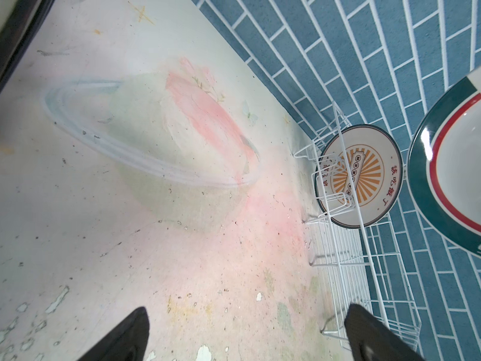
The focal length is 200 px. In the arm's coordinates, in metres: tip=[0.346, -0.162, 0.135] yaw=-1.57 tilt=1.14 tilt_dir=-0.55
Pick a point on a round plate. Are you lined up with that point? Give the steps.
Round plate: at (373, 154)
Where the gripper would land if lowered vertically: (138, 300)
Offset right in the image ≈ 0.313 m
Offset up in the image ≈ 0.221 m
Image right, in the arm's axes = (cos(yaw), sin(yaw)) = (cos(-1.57), sin(-1.57)) = (0.001, -1.000)
Image up, in the arm's axes = (-sin(yaw), cos(yaw)) = (1.000, 0.001)
Move = offset right · image right + offset up · image up = 0.313 · (0.001, -1.000) + 0.221 · (1.000, 0.001) = (0.221, -0.313) m
Goal = tip + move = (0.346, -0.162) + (0.221, -0.313) = (0.567, -0.475) m
Length of the move = √(0.221² + (-0.313)²) = 0.383 m
Lined up (within 0.02 m)? 0.383 ≥ 0.02, so no
